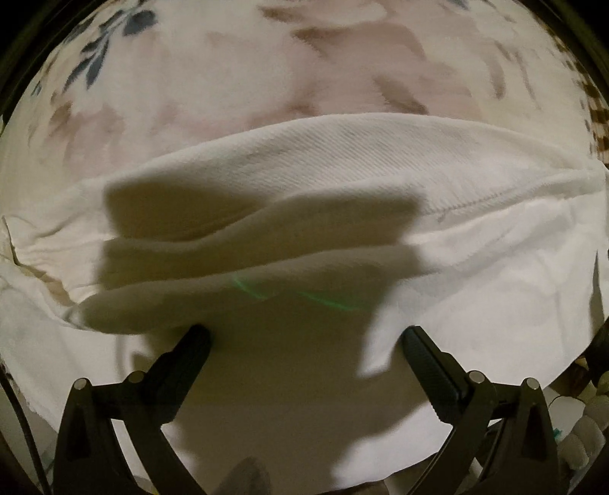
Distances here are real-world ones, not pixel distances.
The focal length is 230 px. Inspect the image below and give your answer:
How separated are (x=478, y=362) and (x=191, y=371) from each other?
14.7 cm

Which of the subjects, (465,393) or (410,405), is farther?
(410,405)

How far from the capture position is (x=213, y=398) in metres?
0.09

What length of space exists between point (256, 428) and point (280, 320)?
0.06 m

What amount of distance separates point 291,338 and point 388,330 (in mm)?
41

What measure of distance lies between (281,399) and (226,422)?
0.03 m

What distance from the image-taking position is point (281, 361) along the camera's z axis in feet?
0.29

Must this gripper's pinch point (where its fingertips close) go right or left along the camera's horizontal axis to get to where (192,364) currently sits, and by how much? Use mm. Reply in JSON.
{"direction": "left", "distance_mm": 43}

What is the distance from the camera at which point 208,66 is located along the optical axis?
8.1 centimetres

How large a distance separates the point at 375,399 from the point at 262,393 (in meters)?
0.05

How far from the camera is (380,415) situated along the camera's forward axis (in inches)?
3.63

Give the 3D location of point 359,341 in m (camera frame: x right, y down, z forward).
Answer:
(0.023, 0.035, 0.091)

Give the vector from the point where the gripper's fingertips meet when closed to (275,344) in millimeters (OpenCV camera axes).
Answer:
(-12, 1, -41)

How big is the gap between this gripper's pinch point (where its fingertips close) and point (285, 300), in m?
0.05

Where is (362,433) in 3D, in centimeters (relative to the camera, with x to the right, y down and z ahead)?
(2.9, 9.0, 9.2)

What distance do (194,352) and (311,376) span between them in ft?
0.16

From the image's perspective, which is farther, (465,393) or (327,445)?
(327,445)

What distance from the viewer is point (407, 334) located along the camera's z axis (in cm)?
9.2

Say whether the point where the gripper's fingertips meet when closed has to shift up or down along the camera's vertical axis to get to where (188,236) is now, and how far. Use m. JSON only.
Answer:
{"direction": "up", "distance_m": 0.042}

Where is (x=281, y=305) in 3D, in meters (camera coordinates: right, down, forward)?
(-0.009, 0.019, 0.088)

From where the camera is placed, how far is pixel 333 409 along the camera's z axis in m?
0.09

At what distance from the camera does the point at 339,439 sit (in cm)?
9.1

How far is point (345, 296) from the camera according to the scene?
87 mm

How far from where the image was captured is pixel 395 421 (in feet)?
0.30
